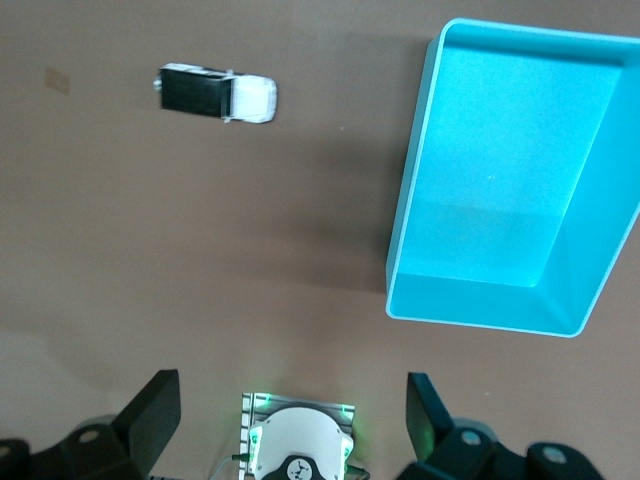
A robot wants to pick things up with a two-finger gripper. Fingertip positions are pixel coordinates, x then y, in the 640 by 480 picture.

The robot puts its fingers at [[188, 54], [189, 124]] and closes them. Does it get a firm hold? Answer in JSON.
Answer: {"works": true}

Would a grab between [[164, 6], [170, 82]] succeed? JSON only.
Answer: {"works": false, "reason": "finger_hits_object"}

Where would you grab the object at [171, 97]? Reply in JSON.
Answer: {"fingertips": [[218, 125], [219, 62]]}

